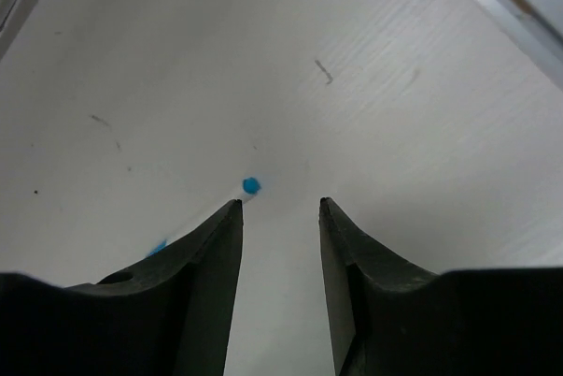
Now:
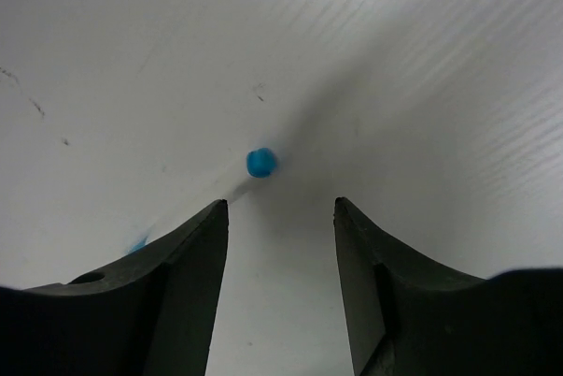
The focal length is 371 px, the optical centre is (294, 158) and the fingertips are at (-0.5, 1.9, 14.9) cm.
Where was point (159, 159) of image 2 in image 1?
[186, 182]
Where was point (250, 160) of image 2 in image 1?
[244, 183]
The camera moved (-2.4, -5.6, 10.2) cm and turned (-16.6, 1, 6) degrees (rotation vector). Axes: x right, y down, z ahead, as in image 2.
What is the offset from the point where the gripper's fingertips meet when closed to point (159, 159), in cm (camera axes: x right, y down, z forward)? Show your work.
Same point in image 1: (186, 182)
Lens distortion: small
Without the rotation = (186, 182) rotated by (16.6, -1, -6) degrees = (174, 85)
Shift in y = 85 - 159 = -74 px
Pixels from centre = 85 - 158 = -73 px
Depth = (focal length * move down - pixels from centre * move ahead) / shift = (371 * (-5.6) - (-73) * 10.2) / (-74) = (-2077.6 - (-744.6)) / (-74) = -1333 / (-74) = 18.0 cm
Right of the camera = (x - centre x) * depth / focal length = (159 - 294) * 18.0 / 371 = -6.5 cm
Down from the camera = (y - centre y) * depth / focal length = (159 - 158) * 18.0 / 371 = 0.0 cm
From the fingertips = (right, down, depth) - fingertips = (-6.5, 0.0, 18.0) - (-0.5, 1.9, 14.9) = (-6.0, -1.9, 3.1) cm
Would closing now pinch that exact spot? no
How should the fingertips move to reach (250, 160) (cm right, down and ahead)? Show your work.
Same point in image 1: (244, 183)
Lens distortion: small
Without the rotation = (244, 183) rotated by (16.6, -1, -6) degrees = (233, 80)
Shift in y = 80 - 160 = -80 px
Pixels from centre = 80 - 158 = -78 px
Depth = (focal length * move down - pixels from centre * move ahead) / shift = (371 * (-5.6) - (-78) * 10.2) / (-80) = (-2077.6 - (-795.6)) / (-80) = -1282 / (-80) = 16.0 cm
Right of the camera = (x - centre x) * depth / focal length = (250 - 294) * 16.0 / 371 = -1.9 cm
Down from the camera = (y - centre y) * depth / focal length = (160 - 158) * 16.0 / 371 = 0.1 cm
From the fingertips = (right, down, depth) - fingertips = (-1.9, 0.1, 16.0) - (-0.5, 1.9, 14.9) = (-1.4, -1.8, 1.1) cm
Would closing now pinch that exact spot? no
